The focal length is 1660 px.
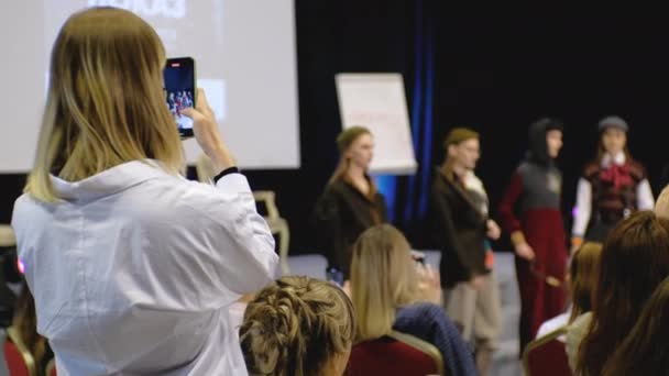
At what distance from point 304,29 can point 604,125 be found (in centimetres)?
452

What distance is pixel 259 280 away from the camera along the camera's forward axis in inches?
83.9

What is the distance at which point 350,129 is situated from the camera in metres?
7.74

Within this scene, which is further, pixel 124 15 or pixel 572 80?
pixel 572 80

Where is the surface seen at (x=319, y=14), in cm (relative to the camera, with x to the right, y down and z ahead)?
(-12, -139, 1329)

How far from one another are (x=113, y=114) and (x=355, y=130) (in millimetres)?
5617

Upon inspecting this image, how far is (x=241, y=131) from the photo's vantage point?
9567 mm

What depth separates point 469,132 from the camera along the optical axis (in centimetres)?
818

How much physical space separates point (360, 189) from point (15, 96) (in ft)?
5.88

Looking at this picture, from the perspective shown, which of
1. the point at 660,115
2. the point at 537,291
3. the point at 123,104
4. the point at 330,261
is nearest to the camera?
the point at 123,104

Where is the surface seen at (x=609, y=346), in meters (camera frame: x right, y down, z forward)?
(0.51, 0.29, 3.05)

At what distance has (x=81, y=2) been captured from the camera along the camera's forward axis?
26.9ft

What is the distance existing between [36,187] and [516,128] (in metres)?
12.5

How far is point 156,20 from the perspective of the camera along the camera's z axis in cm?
867

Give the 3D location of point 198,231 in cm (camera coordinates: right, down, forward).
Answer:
(-17, 5, 205)

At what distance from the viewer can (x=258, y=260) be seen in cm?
211

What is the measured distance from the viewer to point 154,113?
2094 millimetres

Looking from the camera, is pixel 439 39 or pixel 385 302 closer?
pixel 385 302

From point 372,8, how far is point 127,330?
11.9 metres

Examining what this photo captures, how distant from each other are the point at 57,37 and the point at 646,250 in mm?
1337

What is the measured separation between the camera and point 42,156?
2117 millimetres

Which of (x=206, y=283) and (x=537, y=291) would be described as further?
(x=537, y=291)

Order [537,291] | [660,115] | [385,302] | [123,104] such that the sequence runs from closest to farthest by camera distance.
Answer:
[123,104], [385,302], [537,291], [660,115]
